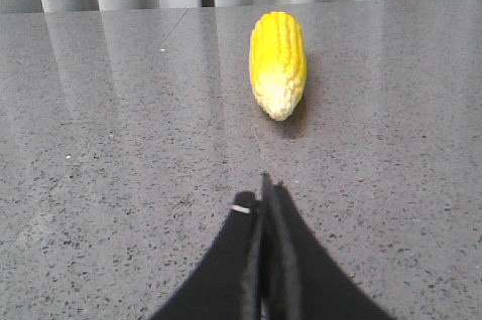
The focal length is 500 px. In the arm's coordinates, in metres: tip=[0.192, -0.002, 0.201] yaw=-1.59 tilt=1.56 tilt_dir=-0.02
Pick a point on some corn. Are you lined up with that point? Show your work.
Corn: pixel (278, 63)
Spot straight below the gripper: below the image
Gap right in the image ≈ 0.008 m
Gap up in the image ≈ 0.255 m
Image right, in the arm's axes = (cos(yaw), sin(yaw)) = (cos(-1.59), sin(-1.59)) = (-0.019, -1.000)
Image up, in the arm's axes = (-sin(yaw), cos(yaw)) = (1.000, -0.019)
Move = gap right × image right + gap up × image up = 0.008 × (-0.019, -1.000) + 0.255 × (1.000, -0.019) = (0.255, -0.013) m
New position = tip + move = (0.192, -0.002) + (0.255, -0.013) = (0.447, -0.015) m
Distance to move = √(0.255² + (-0.013)²) = 0.255 m
Lined up (within 0.02 m)? 0.255 ≥ 0.02, so no
